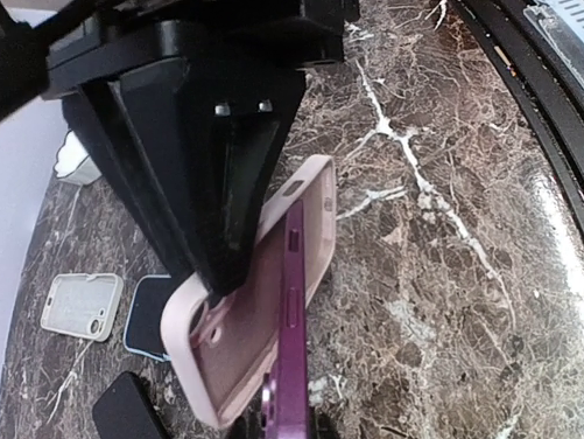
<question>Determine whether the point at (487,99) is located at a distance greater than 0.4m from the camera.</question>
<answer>No.</answer>
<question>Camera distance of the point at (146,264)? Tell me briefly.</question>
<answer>Somewhere near 0.394m.</answer>
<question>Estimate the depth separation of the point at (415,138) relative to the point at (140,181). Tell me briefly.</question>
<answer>Roughly 0.195m farther from the camera.</answer>
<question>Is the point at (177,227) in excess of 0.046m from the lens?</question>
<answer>Yes.</answer>
